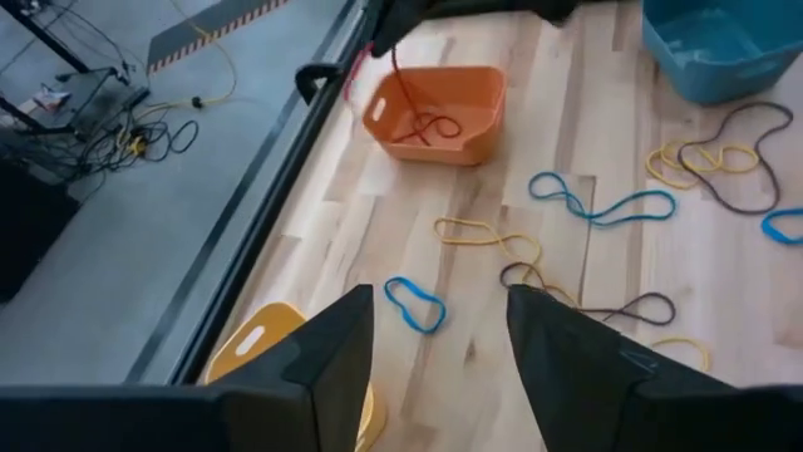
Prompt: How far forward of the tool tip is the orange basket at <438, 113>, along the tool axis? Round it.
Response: about 43 cm

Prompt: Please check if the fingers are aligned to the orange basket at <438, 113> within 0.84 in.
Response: no

